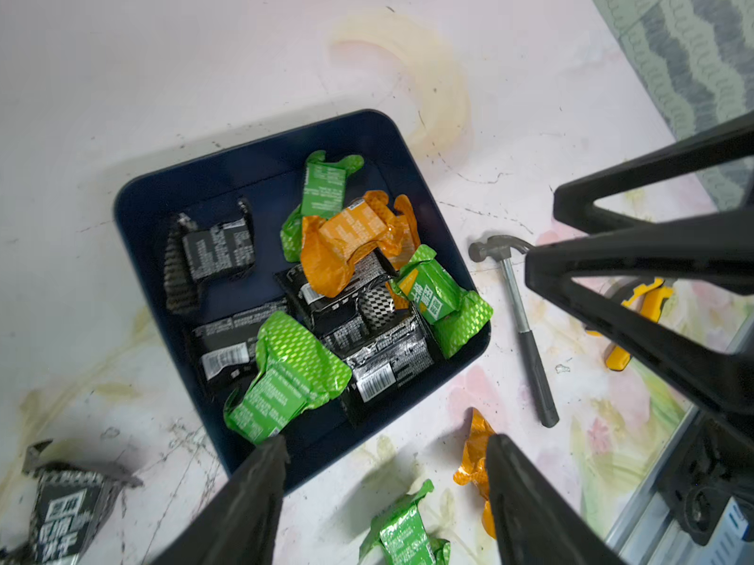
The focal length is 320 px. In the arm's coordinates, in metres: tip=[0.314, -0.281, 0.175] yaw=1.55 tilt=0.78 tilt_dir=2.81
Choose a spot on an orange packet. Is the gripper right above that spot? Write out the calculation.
Orange packet: pixel (472, 472)
Spot straight below the gripper: (325, 401)
Error right in the picture ≈ 0.108 m
Error up in the picture ≈ -0.048 m
Picture right, in the arm's axes = (cos(yaw), sin(yaw)) = (cos(1.55), sin(1.55)) = (0.021, 1.000)
Picture up, in the arm's axes = (-sin(yaw), cos(yaw)) = (-1.000, 0.021)
Move = error right * picture right + error up * picture up = 0.108 * (0.021, 1.000) + (-0.048) * (-1.000, 0.021) = (0.050, 0.107) m
Target = tip + move = (0.314, -0.281) + (0.050, 0.107) = (0.364, -0.174) m
Distance to move = sqrt(0.050^2 + 0.107^2) = 0.118 m
Lined up (within 0.02 m)? 0.118 >= 0.02, so no
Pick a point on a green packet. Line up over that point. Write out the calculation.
Green packet: pixel (303, 377)
Spot straight below the gripper: (325, 401)
Error right in the picture ≈ -0.018 m
Error up in the picture ≈ 0.017 m
Picture right, in the arm's axes = (cos(yaw), sin(yaw)) = (cos(1.55), sin(1.55)) = (0.021, 1.000)
Picture up, in the arm's axes = (-sin(yaw), cos(yaw)) = (-1.000, 0.021)
Move = error right * picture right + error up * picture up = -0.018 * (0.021, 1.000) + 0.017 * (-1.000, 0.021) = (-0.017, -0.018) m
Target = tip + move = (0.314, -0.281) + (-0.017, -0.018) = (0.297, -0.299) m
Distance to move = sqrt((-0.017)^2 + (-0.018)^2) = 0.025 m
Already lined up (within 0.02 m)? 0.025 >= 0.02, so no
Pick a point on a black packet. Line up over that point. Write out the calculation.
Black packet: pixel (224, 340)
Spot straight below the gripper: (325, 401)
Error right in the picture ≈ -0.070 m
Error up in the picture ≈ 0.040 m
Picture right, in the arm's axes = (cos(yaw), sin(yaw)) = (cos(1.55), sin(1.55)) = (0.021, 1.000)
Picture up, in the arm's axes = (-sin(yaw), cos(yaw)) = (-1.000, 0.021)
Move = error right * picture right + error up * picture up = -0.070 * (0.021, 1.000) + 0.040 * (-1.000, 0.021) = (-0.041, -0.069) m
Target = tip + move = (0.314, -0.281) + (-0.041, -0.069) = (0.273, -0.350) m
Distance to move = sqrt((-0.041)^2 + (-0.069)^2) = 0.080 m
Already lined up (within 0.02 m)? 0.080 >= 0.02, so no
